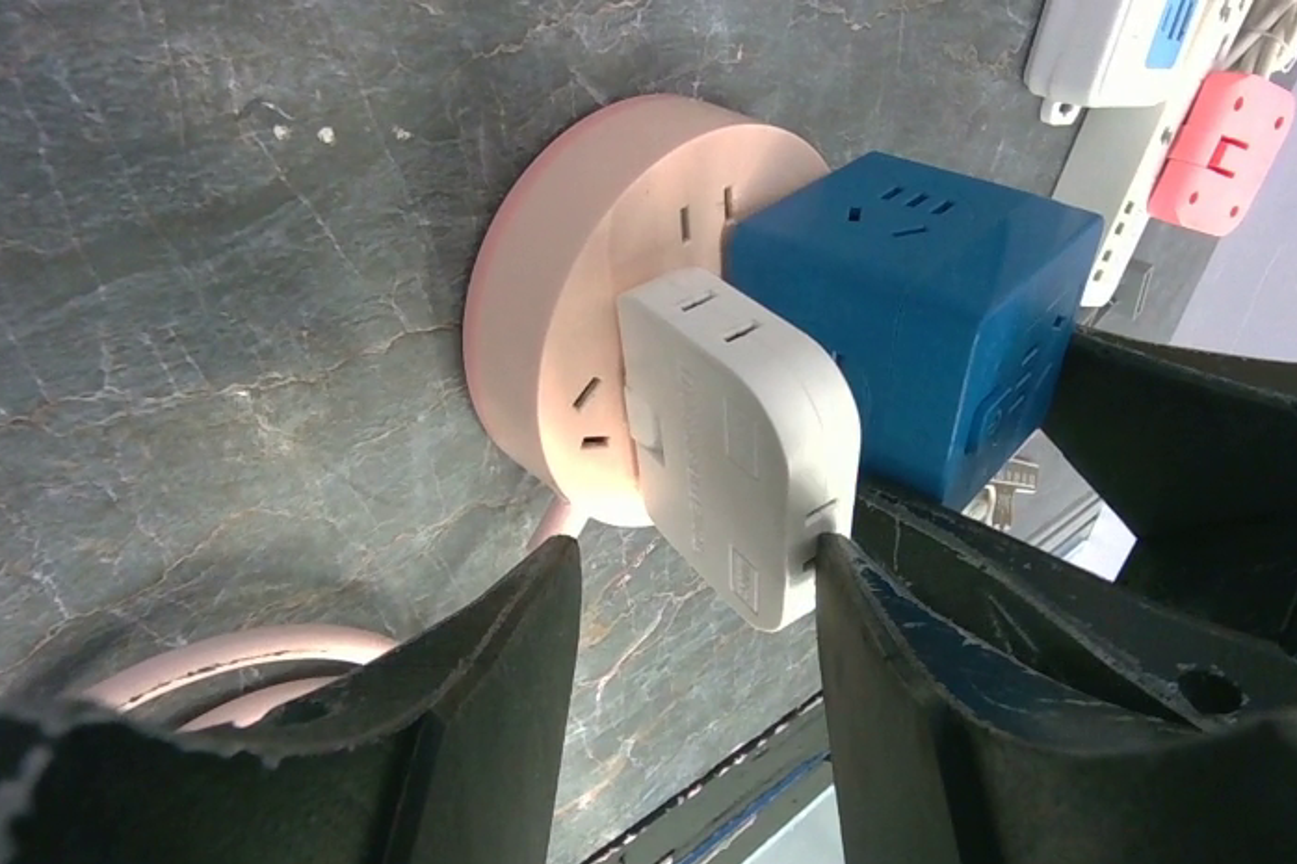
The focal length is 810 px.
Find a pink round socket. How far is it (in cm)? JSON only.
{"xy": [627, 199], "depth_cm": 15.1}
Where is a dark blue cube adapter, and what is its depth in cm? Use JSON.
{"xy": [922, 264], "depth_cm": 15.6}
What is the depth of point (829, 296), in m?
0.16
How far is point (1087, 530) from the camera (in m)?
0.79
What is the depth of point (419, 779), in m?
0.06
